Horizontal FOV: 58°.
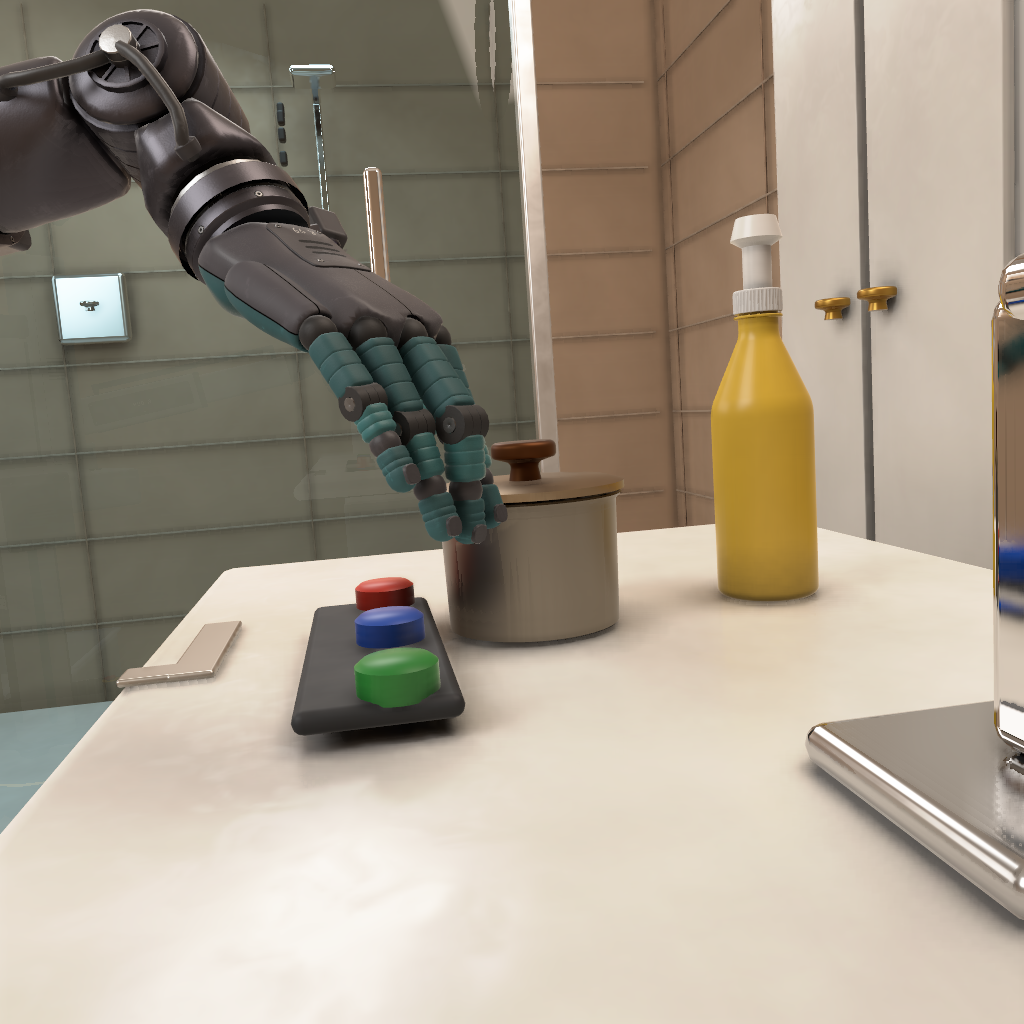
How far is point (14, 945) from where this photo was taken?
0.905ft

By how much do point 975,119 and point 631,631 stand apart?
658mm

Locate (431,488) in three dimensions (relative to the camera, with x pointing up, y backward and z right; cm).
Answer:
(0.9, -36.5, -3.2)

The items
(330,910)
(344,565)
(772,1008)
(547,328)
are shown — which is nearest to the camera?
(772,1008)

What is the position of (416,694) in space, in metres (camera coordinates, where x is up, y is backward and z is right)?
(-0.084, -0.421, -0.044)

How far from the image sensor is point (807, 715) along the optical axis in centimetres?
42.3

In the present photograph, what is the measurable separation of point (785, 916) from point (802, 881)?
0.069ft

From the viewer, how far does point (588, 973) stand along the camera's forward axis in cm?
24.4

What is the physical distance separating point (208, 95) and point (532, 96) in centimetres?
123.6

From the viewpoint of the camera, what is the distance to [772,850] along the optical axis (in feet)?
0.99

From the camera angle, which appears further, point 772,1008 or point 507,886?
point 507,886

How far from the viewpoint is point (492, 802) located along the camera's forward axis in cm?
35.3

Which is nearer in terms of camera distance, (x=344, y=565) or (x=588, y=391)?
(x=344, y=565)

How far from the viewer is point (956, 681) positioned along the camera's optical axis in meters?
0.46

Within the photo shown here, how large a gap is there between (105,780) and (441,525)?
0.19 meters

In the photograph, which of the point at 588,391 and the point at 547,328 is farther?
the point at 588,391

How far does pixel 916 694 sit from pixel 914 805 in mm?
160

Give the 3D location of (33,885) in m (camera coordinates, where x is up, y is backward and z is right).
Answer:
(-0.127, -0.312, -0.163)

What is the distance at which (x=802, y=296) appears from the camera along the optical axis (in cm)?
125.6

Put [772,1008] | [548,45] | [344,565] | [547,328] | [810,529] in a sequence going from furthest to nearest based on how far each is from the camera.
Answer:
[548,45] > [547,328] > [344,565] > [810,529] > [772,1008]

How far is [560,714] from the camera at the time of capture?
44.7 cm

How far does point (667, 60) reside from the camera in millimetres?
3031

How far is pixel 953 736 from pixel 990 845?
8.3 cm
